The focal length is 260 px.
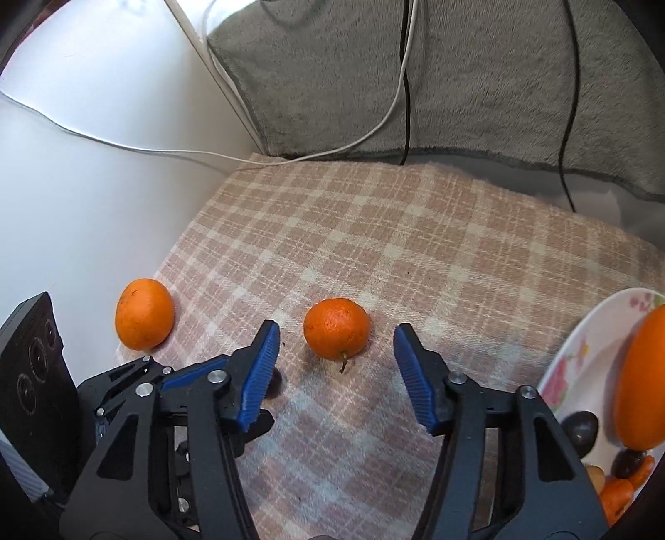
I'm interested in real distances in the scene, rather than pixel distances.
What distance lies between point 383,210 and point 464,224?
2.49 inches

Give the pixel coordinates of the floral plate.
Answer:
(582, 353)

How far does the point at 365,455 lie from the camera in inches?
4.31

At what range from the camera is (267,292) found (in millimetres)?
193

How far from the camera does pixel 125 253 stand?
232mm

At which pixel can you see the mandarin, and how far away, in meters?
(337,328), 0.128 meters

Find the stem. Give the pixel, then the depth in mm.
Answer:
[344, 360], 137 mm

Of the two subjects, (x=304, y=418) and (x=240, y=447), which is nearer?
(x=240, y=447)

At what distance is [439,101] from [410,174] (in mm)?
69

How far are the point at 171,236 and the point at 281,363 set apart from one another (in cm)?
23.5

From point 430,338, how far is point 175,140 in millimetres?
333

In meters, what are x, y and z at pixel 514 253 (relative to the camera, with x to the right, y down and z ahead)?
(0.120, -0.006, 0.140)

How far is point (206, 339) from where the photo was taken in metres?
0.186

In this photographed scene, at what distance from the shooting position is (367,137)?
0.778 feet

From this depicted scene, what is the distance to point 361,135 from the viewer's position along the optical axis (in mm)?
239

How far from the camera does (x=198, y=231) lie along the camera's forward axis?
276 millimetres

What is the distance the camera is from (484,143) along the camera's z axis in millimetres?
165

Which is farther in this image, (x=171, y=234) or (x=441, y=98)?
(x=171, y=234)

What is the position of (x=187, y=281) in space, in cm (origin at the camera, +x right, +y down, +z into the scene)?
(-15.4, 1.9, 23.7)
